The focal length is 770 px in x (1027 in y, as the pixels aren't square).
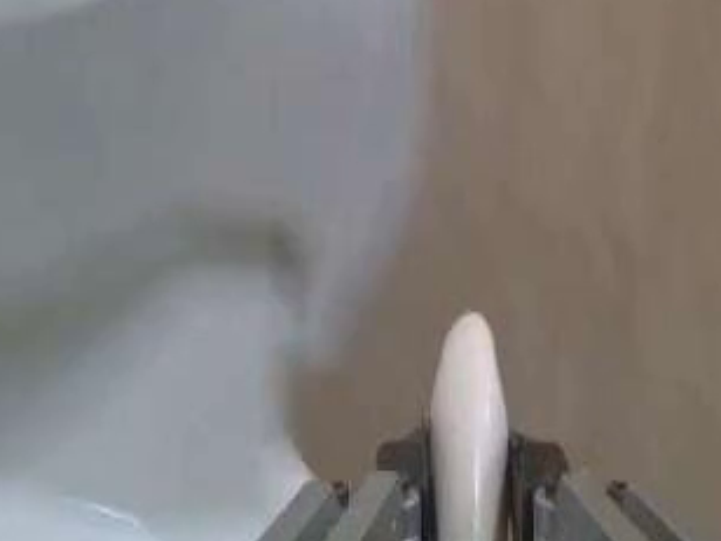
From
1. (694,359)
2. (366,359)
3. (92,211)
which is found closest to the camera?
(92,211)

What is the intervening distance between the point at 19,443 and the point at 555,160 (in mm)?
395

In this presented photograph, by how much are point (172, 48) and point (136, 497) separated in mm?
115

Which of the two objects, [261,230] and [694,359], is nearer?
[261,230]

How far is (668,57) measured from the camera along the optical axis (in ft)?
1.61

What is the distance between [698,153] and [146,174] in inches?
14.26

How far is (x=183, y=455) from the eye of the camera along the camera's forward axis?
0.922 feet

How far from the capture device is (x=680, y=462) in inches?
18.07

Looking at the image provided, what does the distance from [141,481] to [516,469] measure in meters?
0.14

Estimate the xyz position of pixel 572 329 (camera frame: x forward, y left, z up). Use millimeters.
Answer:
(515, -146, -31)

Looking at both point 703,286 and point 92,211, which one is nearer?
point 92,211

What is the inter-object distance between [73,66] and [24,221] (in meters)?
0.04

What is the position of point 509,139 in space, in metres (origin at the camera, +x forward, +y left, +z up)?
(0.573, -0.113, 0.075)

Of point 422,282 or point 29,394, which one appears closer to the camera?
point 29,394

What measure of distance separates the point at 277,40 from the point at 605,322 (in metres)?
0.31

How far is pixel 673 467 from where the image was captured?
462 millimetres

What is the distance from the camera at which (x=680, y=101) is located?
0.48 metres

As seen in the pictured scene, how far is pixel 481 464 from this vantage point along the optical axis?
7.59 inches

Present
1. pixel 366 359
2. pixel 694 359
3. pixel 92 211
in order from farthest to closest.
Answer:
pixel 366 359
pixel 694 359
pixel 92 211

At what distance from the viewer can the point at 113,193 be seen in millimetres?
242

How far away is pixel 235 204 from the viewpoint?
0.910ft

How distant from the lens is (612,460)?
48.6 cm

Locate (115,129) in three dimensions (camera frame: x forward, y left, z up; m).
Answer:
(0.237, 0.074, 0.032)
